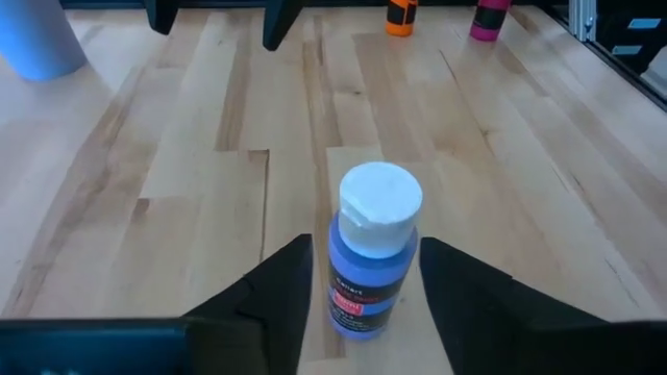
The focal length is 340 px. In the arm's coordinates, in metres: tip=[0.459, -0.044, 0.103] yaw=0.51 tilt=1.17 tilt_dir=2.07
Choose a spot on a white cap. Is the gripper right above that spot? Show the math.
White cap: pixel (380, 189)
Spot straight below the gripper: (367, 249)
Error right in the picture ≈ 0.004 m
Error up in the picture ≈ 0.014 m
Picture right, in the arm's axes = (cos(yaw), sin(yaw)) = (cos(0.51), sin(0.51)) = (0.873, 0.488)
Picture up, in the arm's axes = (-sin(yaw), cos(yaw)) = (-0.488, 0.873)
Move = error right · picture right + error up · picture up = 0.004 · (0.873, 0.488) + 0.014 · (-0.488, 0.873) = (-0.003, 0.014) m
Target = tip + move = (0.459, -0.044) + (-0.003, 0.014) = (0.456, -0.030) m
Distance to move = √((-0.003)² + 0.014²) = 0.014 m
Lined up (within 0.02 m)? 0.014 < 0.02, so yes
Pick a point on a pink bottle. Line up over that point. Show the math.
Pink bottle: pixel (487, 24)
Spot straight below the gripper: (367, 249)
Error right in the picture ≈ 0.163 m
Error up in the picture ≈ 0.347 m
Picture right, in the arm's axes = (cos(yaw), sin(yaw)) = (cos(0.51), sin(0.51)) = (0.873, 0.488)
Picture up, in the arm's axes = (-sin(yaw), cos(yaw)) = (-0.488, 0.873)
Move = error right · picture right + error up · picture up = 0.163 · (0.873, 0.488) + 0.347 · (-0.488, 0.873) = (-0.027, 0.382) m
Target = tip + move = (0.459, -0.044) + (-0.027, 0.382) = (0.432, 0.338) m
Distance to move = √((-0.027)² + 0.382²) = 0.383 m
Lined up already (within 0.02 m)? 0.383 ≥ 0.02, so no
